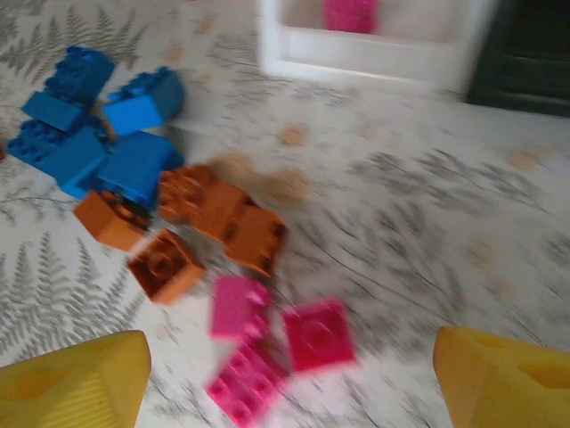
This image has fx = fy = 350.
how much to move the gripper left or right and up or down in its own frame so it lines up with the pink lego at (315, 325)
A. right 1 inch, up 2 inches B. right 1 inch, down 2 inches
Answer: B. right 1 inch, down 2 inches
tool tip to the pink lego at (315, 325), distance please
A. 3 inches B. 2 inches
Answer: A. 3 inches
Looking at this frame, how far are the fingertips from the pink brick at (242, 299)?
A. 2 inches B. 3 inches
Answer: B. 3 inches
